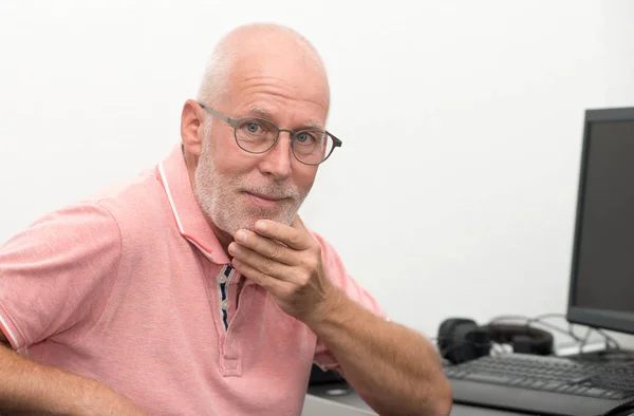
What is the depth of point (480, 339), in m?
2.242
